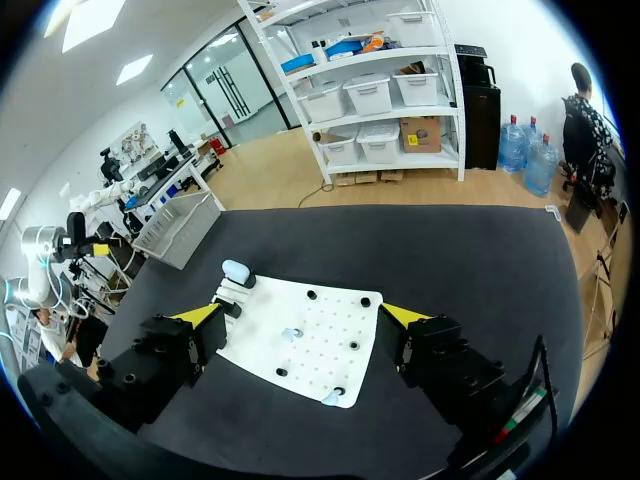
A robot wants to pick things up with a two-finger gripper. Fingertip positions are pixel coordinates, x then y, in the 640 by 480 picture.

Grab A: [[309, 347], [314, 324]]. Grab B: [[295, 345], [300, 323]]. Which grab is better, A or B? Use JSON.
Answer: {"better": "B", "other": "misses"}

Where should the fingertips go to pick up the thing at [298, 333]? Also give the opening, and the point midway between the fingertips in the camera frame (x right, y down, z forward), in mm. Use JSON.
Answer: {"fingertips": [[294, 344], [297, 323]], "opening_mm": 32, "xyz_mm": [-16, 138, 268]}

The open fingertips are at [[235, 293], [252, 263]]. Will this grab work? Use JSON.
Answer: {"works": true}

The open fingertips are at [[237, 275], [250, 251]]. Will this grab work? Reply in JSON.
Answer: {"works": false, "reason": "finger_hits_object"}

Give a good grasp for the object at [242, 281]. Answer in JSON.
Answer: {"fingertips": [[233, 292], [250, 262]]}

